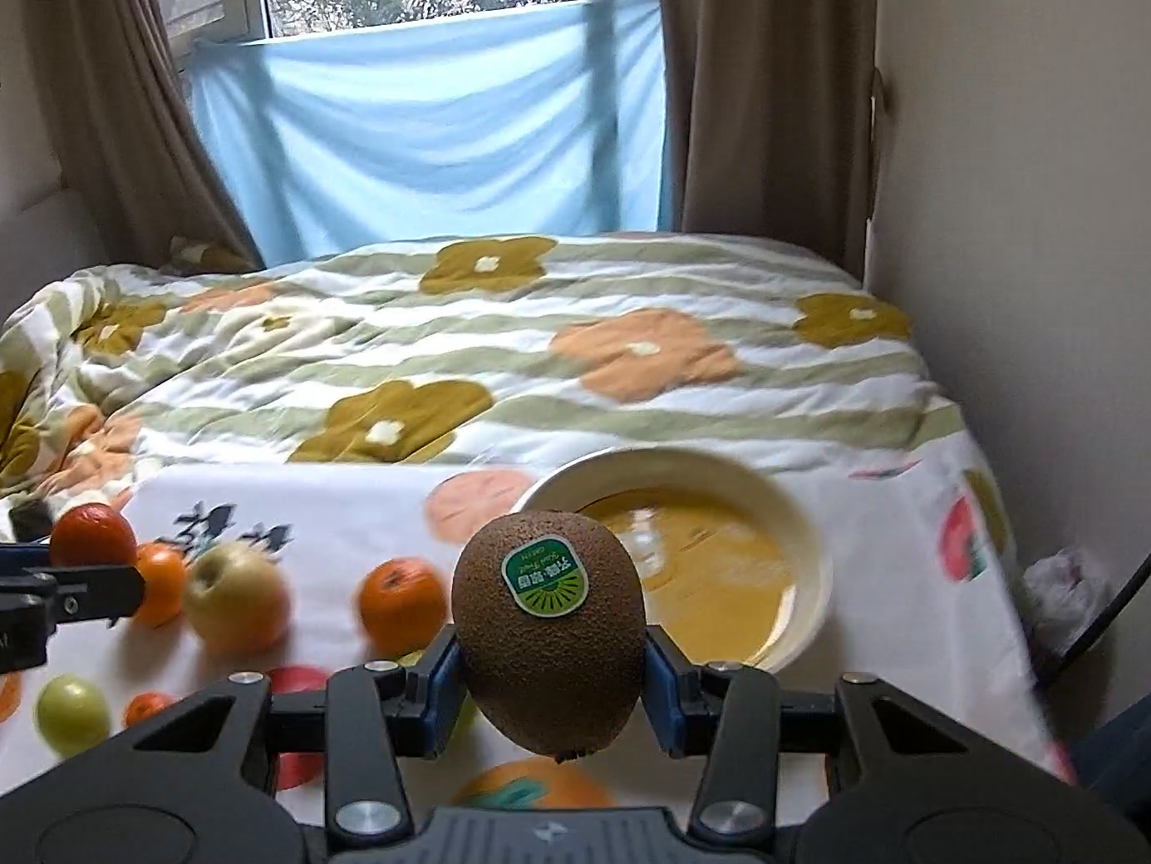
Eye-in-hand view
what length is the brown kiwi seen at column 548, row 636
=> about 5.7 cm
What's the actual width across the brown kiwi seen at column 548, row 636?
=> about 4.0 cm
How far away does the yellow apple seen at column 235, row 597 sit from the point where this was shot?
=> about 33.4 cm
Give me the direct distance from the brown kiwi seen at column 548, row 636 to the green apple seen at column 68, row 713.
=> about 34.7 cm
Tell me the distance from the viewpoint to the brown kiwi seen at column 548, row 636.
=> about 12.2 cm
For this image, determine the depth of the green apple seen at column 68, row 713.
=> about 27.6 cm
